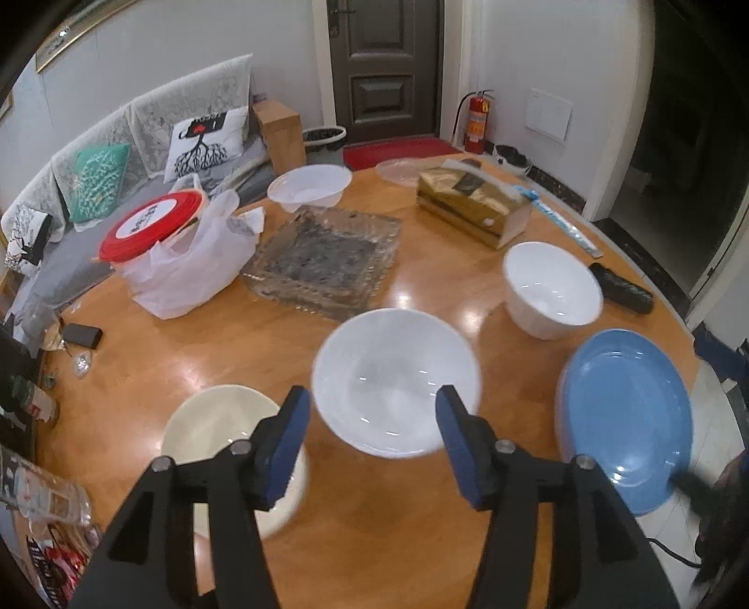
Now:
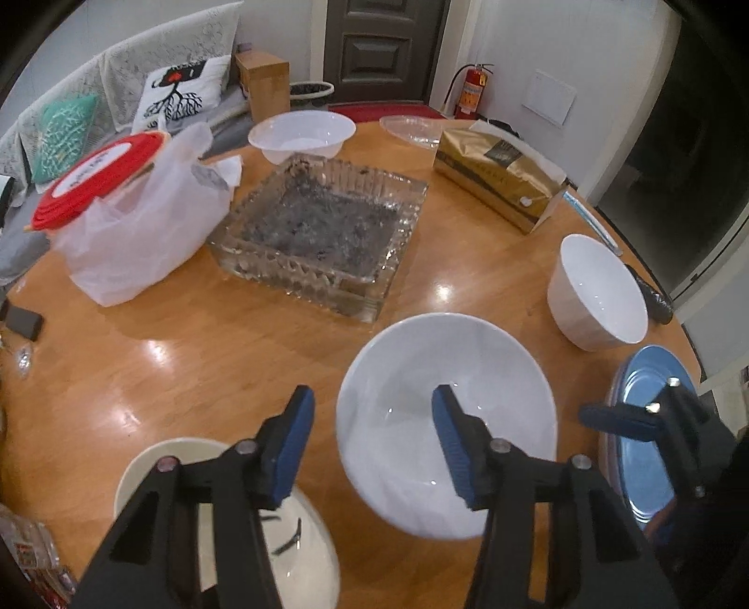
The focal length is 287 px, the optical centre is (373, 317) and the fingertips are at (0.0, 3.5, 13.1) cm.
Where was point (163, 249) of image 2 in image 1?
[208, 279]
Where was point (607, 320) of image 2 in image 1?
[563, 311]
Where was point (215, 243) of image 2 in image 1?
[246, 274]
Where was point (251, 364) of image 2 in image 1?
[270, 357]
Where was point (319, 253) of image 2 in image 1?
[322, 279]
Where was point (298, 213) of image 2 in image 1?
[307, 251]
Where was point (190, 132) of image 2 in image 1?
[222, 196]
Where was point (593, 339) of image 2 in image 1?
[540, 327]
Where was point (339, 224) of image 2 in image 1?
[336, 257]
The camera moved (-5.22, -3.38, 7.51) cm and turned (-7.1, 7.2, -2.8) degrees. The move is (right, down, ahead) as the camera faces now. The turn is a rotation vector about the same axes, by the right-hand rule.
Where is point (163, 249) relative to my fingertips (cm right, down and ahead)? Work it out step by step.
In image 1: (208, 279)
Lens distortion: too large to triangulate
Depth ≈ 17.5 cm
Right of the camera ≈ -16.3 cm
Down from the camera ≈ -5.2 cm
Offset = (right, down, depth) - fingertips = (-16.3, -5.2, 17.5) - (0.0, 3.5, 13.1) = (-16.3, -8.7, 4.4) cm
Between the fingers? no
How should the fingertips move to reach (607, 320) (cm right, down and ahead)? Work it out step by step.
In image 1: (563, 311)
Lens distortion: too large to triangulate
Depth ≈ 22.4 cm
Right of the camera ≈ 24.3 cm
Down from the camera ≈ 0.3 cm
Offset = (right, down, depth) - fingertips = (24.3, 0.3, 22.4) - (0.0, 3.5, 13.1) = (24.3, -3.2, 9.3) cm
Between the fingers? no
